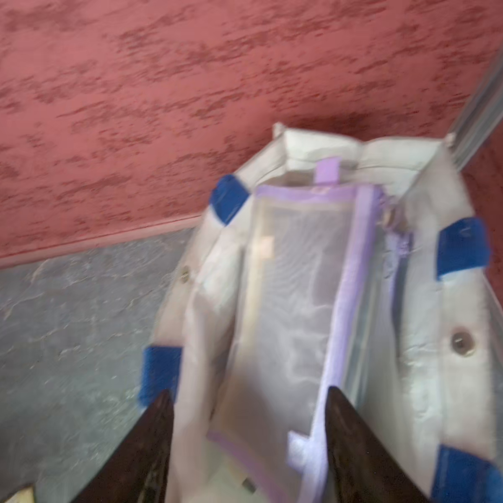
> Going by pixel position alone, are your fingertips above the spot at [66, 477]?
yes
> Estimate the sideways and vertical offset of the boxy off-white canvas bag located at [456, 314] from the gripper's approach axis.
right by 147 millimeters, then down by 38 millimeters
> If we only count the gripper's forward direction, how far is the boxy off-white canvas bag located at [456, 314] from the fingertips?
approximately 94 millimeters
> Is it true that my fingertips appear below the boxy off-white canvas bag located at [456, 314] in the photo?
yes
